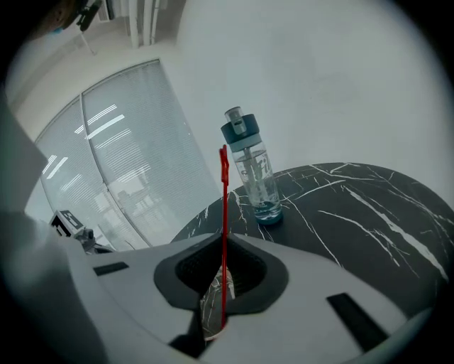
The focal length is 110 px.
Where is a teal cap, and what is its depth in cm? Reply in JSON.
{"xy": [245, 131], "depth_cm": 17.2}
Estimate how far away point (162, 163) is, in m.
1.027
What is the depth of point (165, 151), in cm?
103.0
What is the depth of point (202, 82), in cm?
70.2
